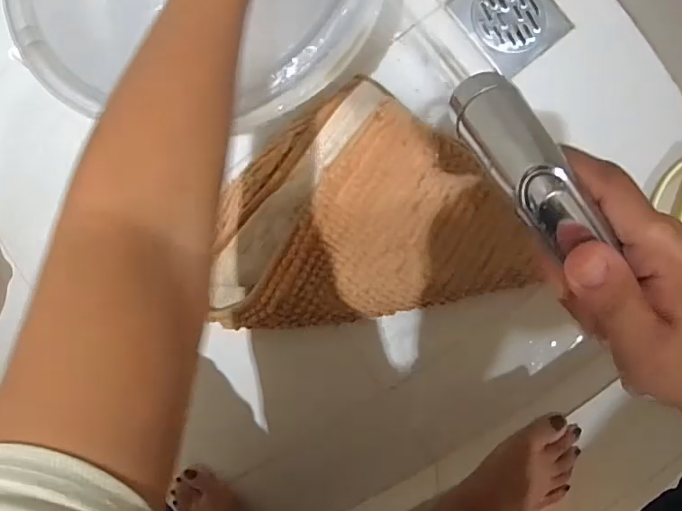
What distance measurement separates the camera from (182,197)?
0.802 ft

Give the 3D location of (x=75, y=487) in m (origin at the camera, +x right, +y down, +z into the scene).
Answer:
(-0.080, 0.074, 0.146)

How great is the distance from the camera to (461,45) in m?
0.54

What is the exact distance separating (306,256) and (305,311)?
6.1cm

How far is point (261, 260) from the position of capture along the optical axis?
1.753 ft

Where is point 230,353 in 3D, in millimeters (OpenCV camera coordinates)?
(-123, 111, 608)

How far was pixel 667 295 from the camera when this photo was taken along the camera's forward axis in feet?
0.58

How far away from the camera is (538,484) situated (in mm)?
500

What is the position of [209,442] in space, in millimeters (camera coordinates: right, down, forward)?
(-156, 230, 636)

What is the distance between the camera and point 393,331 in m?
0.59

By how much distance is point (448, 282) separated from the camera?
21.44 inches

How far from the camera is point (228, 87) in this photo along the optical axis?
0.28 m

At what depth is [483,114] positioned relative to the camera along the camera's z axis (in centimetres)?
19.3
